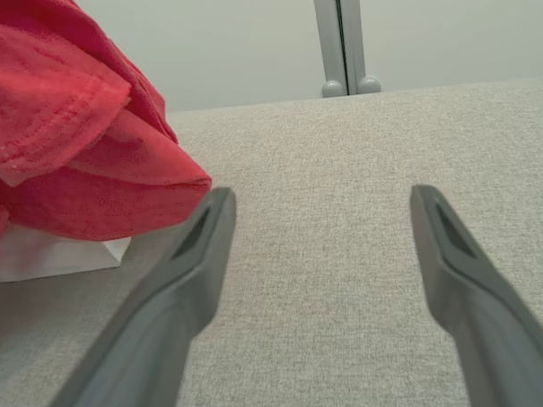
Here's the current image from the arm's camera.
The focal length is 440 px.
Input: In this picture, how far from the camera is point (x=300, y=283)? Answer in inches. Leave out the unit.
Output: 9.9
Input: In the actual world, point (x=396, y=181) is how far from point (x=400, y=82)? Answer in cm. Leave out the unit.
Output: 53.2
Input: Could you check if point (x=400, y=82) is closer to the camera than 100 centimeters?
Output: yes
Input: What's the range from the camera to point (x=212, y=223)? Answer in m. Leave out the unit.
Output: 0.096
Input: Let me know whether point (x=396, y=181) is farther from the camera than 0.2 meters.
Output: yes
